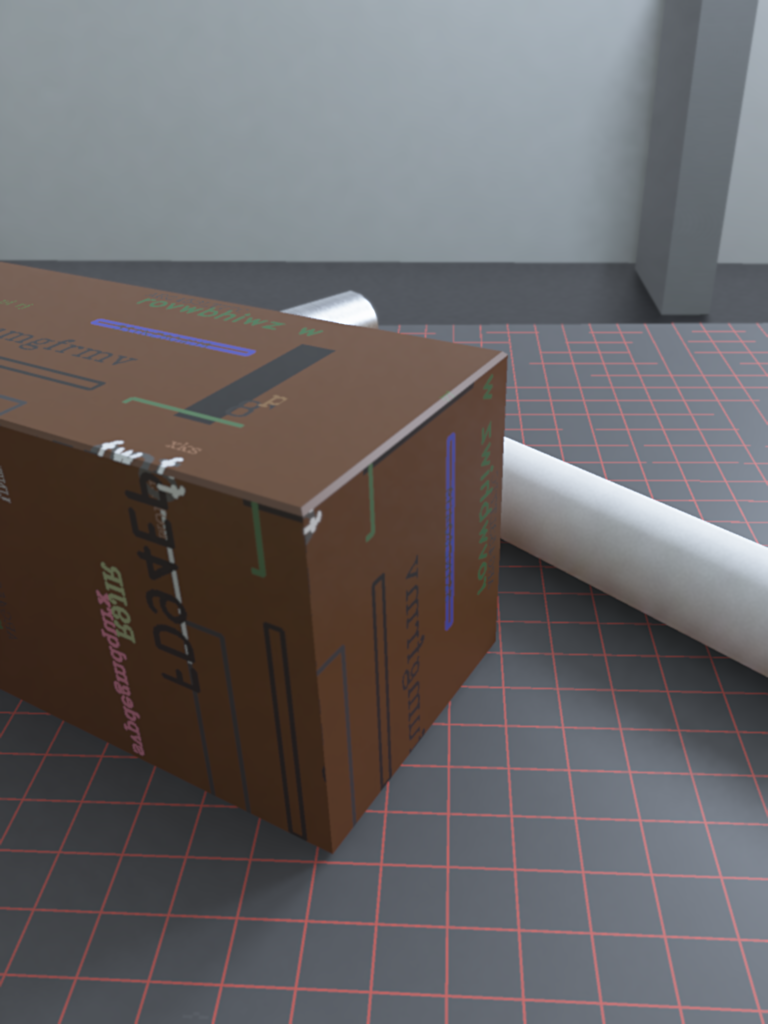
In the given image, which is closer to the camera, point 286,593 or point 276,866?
point 286,593

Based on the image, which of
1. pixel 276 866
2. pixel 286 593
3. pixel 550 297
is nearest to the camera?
pixel 286 593

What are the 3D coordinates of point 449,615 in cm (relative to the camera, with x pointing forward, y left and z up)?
(18.2, -1.3, -2.1)

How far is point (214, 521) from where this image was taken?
13.6 centimetres

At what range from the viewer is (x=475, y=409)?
0.550 ft

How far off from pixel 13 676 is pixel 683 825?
0.138 meters

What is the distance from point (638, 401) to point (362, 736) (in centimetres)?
20.3

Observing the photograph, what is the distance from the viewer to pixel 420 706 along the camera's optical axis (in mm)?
180

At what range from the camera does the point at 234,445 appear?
14.3 cm

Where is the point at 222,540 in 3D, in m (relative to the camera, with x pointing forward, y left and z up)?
(0.137, 0.024, -0.004)

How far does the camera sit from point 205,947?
5.81 inches

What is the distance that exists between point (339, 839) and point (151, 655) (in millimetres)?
47

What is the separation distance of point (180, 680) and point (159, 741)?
21mm

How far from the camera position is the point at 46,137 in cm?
309.6

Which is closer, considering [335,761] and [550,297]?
[335,761]

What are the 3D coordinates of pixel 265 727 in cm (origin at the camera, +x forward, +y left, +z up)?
(15.4, 2.0, -3.6)

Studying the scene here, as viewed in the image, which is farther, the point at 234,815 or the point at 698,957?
the point at 234,815

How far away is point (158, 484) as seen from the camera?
13.9cm

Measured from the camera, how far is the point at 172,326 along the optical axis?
0.629ft

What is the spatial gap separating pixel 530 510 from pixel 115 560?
0.108m

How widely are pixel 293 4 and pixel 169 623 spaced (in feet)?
10.124

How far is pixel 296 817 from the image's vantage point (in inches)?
6.38

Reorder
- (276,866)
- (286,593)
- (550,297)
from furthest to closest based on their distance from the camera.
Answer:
(550,297) > (276,866) > (286,593)
